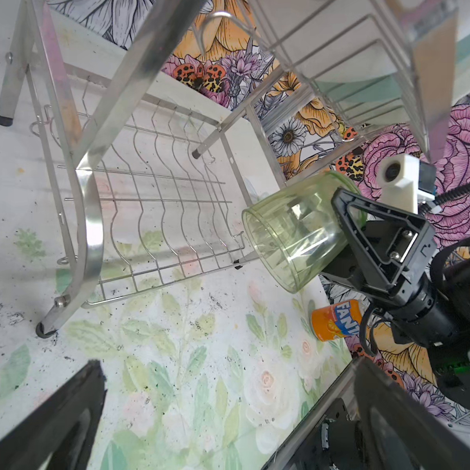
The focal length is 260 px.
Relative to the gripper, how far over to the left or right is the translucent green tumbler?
51 mm to the right
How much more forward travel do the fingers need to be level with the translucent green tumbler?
about 134 mm
